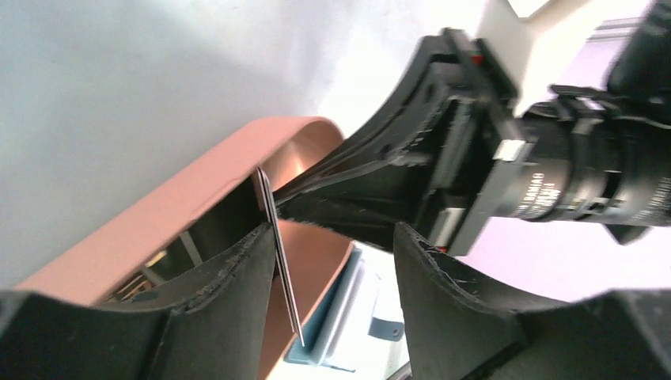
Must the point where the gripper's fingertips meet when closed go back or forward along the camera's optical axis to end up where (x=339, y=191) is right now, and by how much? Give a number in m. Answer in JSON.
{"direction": "forward", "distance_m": 0.026}

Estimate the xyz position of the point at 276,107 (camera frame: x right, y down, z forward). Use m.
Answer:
(-0.038, -0.052, 0.212)

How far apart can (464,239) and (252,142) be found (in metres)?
0.109

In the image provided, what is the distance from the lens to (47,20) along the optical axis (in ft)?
0.367

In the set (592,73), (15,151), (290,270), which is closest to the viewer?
(15,151)

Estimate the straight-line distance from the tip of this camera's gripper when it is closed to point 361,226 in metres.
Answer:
0.044

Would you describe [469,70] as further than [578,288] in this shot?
No

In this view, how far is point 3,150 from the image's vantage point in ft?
0.350

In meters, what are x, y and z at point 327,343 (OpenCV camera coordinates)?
(-0.007, 0.117, 0.261)

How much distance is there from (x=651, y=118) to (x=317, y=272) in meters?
0.182

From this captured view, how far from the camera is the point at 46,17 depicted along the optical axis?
112 mm

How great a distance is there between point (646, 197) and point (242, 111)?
0.200m

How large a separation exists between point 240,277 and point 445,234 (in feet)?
0.336

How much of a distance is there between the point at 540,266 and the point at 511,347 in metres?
0.774

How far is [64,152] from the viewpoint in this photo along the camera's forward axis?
0.395 feet

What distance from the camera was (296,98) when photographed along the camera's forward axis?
22.9 centimetres

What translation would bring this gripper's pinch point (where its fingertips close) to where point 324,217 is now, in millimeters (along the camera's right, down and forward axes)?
(-6, -3, 40)

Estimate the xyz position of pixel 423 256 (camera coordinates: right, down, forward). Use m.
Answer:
(0.027, 0.020, 0.104)

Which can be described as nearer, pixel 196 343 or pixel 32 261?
pixel 196 343

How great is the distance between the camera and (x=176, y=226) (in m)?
0.115

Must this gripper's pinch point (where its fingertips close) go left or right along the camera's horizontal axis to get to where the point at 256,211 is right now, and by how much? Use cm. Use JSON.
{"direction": "left", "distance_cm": 4.3}

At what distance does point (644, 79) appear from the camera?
13.7 centimetres

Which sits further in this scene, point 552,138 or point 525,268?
point 525,268

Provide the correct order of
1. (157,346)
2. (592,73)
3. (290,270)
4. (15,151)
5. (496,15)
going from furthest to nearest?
1. (592,73)
2. (290,270)
3. (496,15)
4. (15,151)
5. (157,346)

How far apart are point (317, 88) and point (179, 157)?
121mm

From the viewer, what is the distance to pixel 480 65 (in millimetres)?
143

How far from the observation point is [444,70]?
0.130m
